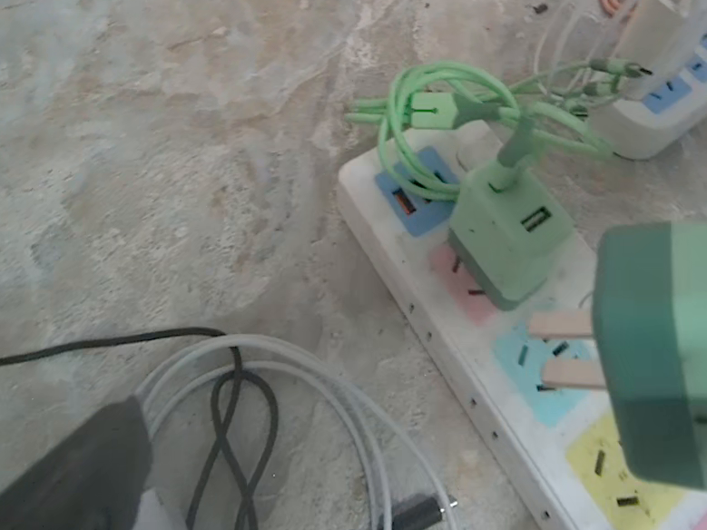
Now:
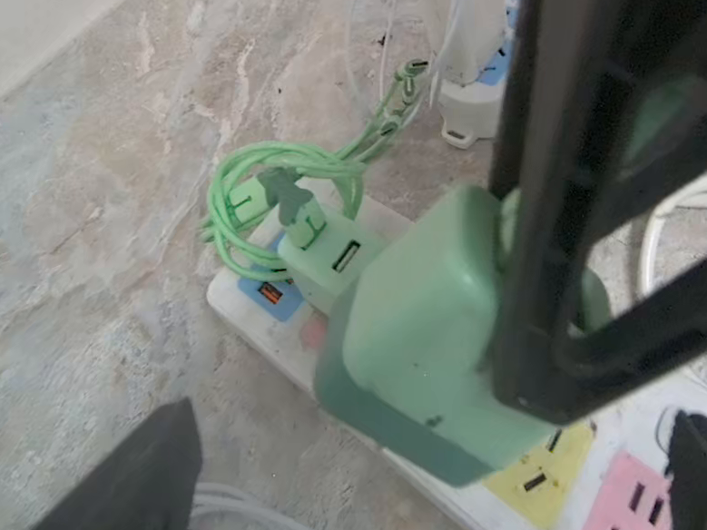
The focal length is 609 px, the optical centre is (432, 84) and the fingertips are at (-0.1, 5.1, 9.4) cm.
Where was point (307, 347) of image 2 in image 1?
[434, 271]
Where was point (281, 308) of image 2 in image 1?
[413, 222]
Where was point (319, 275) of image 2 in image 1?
[504, 222]
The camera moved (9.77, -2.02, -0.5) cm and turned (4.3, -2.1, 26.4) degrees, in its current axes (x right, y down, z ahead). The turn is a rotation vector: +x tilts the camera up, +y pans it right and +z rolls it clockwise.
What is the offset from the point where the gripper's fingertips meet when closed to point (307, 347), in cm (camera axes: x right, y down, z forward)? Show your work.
Same point in image 1: (434, 271)
Lens distortion: small
Without the rotation = (434, 271) rotated by (-4.3, 2.1, -26.4) degrees = (552, 295)
Parallax in x = 552 - 307 = 245 px
Pixels from centre = 552 - 432 = 120 px
Depth = (focal length × move right - pixels from centre × move ahead) / parallax = (609 × 9.77 - 120 × (-0.5)) / 245 = (5949.93 - (-60)) / 245 = 6009.93 / 245 = 24.5 cm
Right of the camera ≈ -5.0 cm
Down from the camera ≈ 9.8 cm
From the fingertips = (right, down, depth) - fingertips = (-5.0, 9.8, 24.5) - (-0.1, 5.1, 9.4) = (-4.9, 4.7, 15.1) cm
Between the fingers? no
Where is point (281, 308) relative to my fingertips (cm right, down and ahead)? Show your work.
Same point in image 1: (413, 222)
Lens distortion: small
Without the rotation = (413, 222) rotated by (-4.3, 2.1, -26.4) degrees = (510, 258)
Parallax in x = 510 - 281 = 229 px
Pixels from centre = 510 - 432 = 78 px
Depth = (focal length × move right - pixels from centre × move ahead) / parallax = (609 × 9.77 - 78 × (-0.5)) / 229 = (5949.93 - (-39)) / 229 = 5988.93 / 229 = 26.2 cm
Right of the camera ≈ -6.4 cm
Down from the camera ≈ 8.9 cm
From the fingertips = (right, down, depth) - fingertips = (-6.4, 8.9, 26.2) - (-0.1, 5.1, 9.4) = (-6.3, 3.8, 16.8) cm
Between the fingers? no
